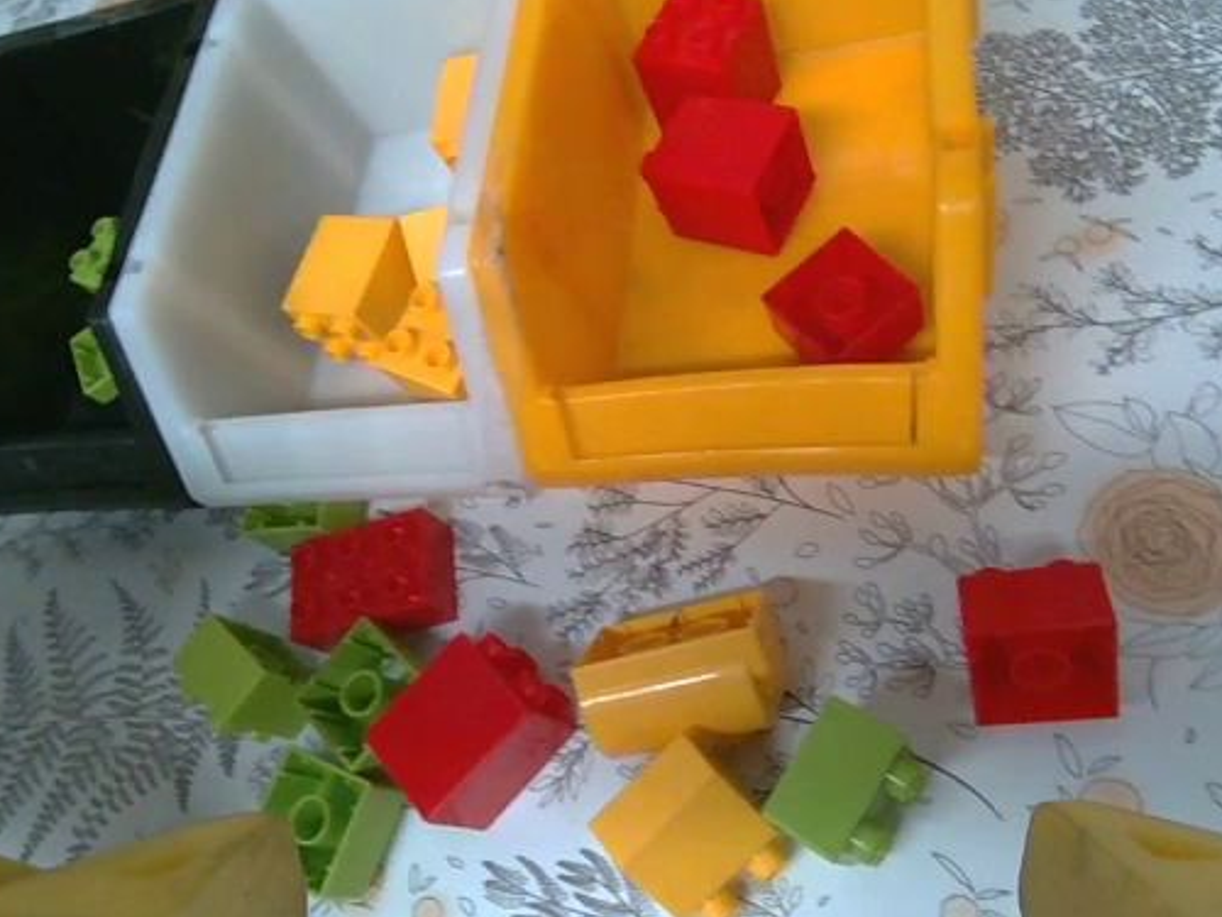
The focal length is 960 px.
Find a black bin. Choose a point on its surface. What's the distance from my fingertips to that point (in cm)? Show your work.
Where the fingertips would meet: pixel (662, 852), depth ≈ 9.3 cm
Black bin: pixel (32, 270), depth ≈ 37.5 cm
Forward = object depth - fingertip depth = 37.5 - 9.3 = 28.2 cm
Right of the fingertips ≈ -24.6 cm
Down from the fingertips ≈ -12.2 cm
Straight-line distance = sqrt(forward^2 + right^2 + down^2) = sqrt(28.2^2 + (-24.6)^2 + (-12.2)^2) = 39.4 cm
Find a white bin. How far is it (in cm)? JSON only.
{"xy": [279, 196], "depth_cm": 33.5}
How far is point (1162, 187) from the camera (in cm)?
27.0
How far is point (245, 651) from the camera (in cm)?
27.7
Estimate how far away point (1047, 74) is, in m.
0.30
